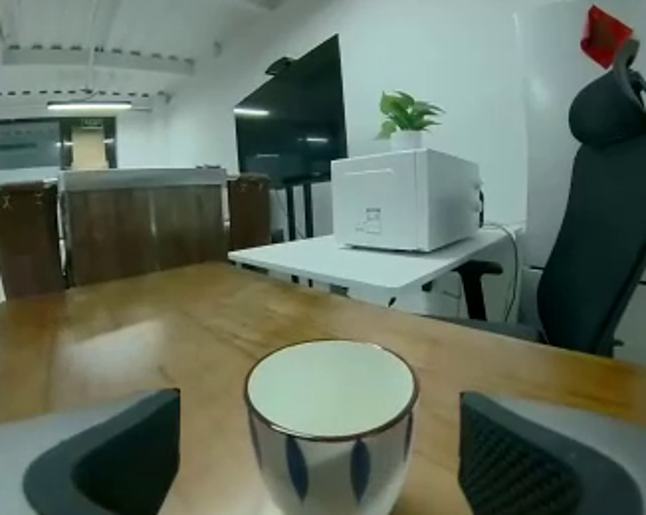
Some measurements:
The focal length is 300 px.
how far between the surface at 567,296 and the surface at 284,24
Answer in a sentence. Answer: The real-world distance between the surface at 567,296 and the surface at 284,24 is approximately 286.1 centimetres.
Can you tell me whether the surface at 232,34 or the surface at 270,389 is closer to the camera? Answer in a sentence. Answer: Between the surface at 232,34 and the surface at 270,389, the one closer to the camera is the surface at 270,389.
Tell me how far it is between the surface at 270,389 and the surface at 302,454. Answer in a sentence. Answer: The surface at 302,454 lies at a distance from the surface at 270,389 of about 3.3 centimetres.
When you look at this picture and think about how far things are from the camera, which would you say is nearer, the surface at 302,454 or the surface at 228,143? Answer in a sentence. Answer: The nearer to the camera, of the surface at 302,454 and the surface at 228,143, is the surface at 302,454.
